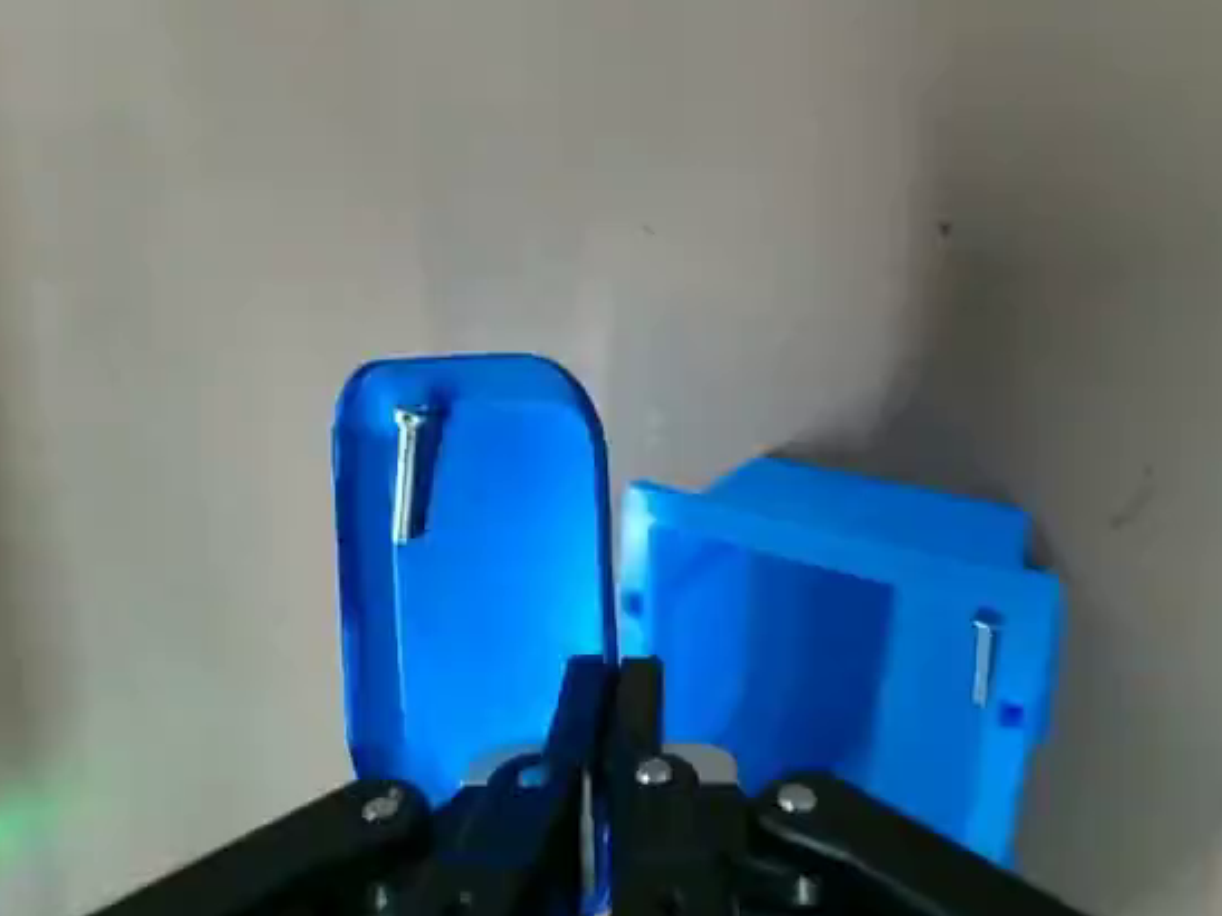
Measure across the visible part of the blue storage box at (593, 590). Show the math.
Physical size ≈ 16.0 cm
Opposite edges: (340, 563), (1057, 640)
Size in pixels = √((1057 − 340)² + (640 − 563)²) = 721 px
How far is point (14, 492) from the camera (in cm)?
54.7
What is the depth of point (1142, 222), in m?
0.237
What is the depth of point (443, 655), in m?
0.177
